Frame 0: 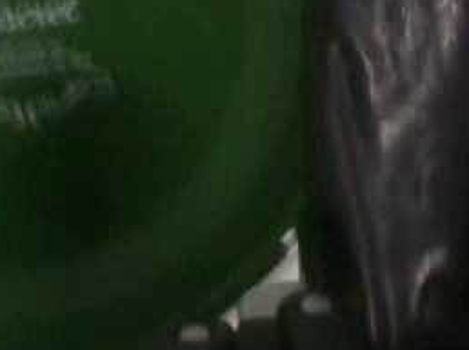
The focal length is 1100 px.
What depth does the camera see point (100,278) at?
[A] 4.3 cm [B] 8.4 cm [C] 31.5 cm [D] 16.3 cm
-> [C] 31.5 cm
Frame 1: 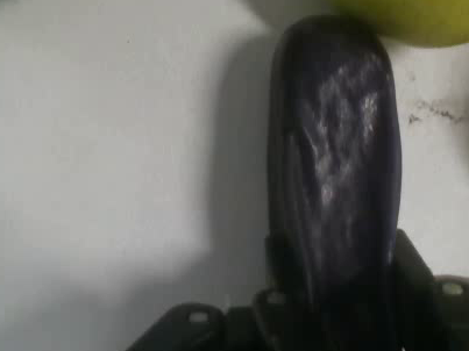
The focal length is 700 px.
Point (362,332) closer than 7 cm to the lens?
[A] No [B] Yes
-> [A] No
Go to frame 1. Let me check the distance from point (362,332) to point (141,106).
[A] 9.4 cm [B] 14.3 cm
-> [A] 9.4 cm
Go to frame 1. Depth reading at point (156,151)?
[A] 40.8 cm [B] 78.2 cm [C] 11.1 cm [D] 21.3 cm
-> [D] 21.3 cm
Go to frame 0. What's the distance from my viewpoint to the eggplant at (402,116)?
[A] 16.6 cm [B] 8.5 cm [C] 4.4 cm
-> [A] 16.6 cm
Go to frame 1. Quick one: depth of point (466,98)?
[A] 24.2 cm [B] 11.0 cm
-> [A] 24.2 cm
